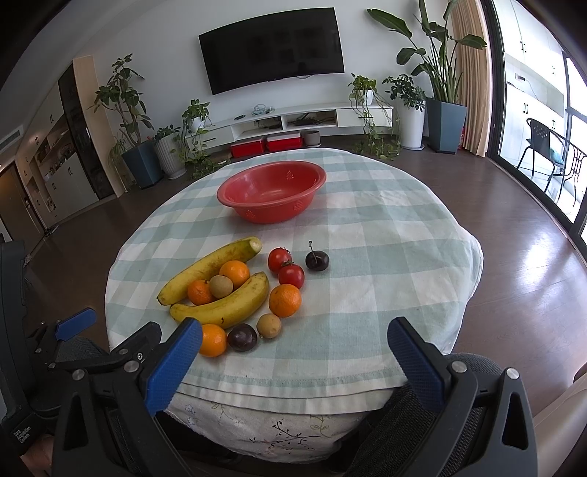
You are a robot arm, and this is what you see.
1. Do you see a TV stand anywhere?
yes
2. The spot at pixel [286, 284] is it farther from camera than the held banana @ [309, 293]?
I don't see the held banana anywhere in the frame.
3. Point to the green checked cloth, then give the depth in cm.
[385, 264], 27.1 cm
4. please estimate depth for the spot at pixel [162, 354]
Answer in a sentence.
Measured from the camera, the spot at pixel [162, 354] is 7.1 cm away.
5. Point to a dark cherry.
[317, 260]
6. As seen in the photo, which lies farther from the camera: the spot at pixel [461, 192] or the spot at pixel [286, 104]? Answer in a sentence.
When the spot at pixel [461, 192] and the spot at pixel [286, 104] are compared by camera distance, the farther is the spot at pixel [286, 104].
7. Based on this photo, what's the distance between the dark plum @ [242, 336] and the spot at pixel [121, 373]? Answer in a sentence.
The Euclidean distance from the dark plum @ [242, 336] to the spot at pixel [121, 373] measures 15.9 cm.
